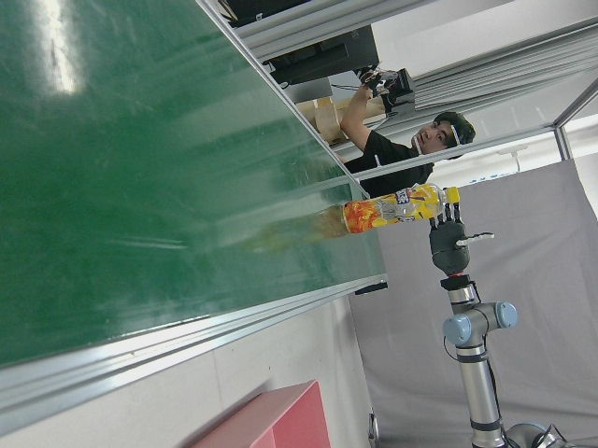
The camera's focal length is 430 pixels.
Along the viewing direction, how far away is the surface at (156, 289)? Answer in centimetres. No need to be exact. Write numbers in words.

twenty-one centimetres

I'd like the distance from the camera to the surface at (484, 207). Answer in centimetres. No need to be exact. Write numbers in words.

one hundred sixty-four centimetres

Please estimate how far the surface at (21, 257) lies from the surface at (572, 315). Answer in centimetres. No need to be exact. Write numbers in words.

one hundred seventy-six centimetres

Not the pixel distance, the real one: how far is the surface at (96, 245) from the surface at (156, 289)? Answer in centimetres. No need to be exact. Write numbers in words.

four centimetres

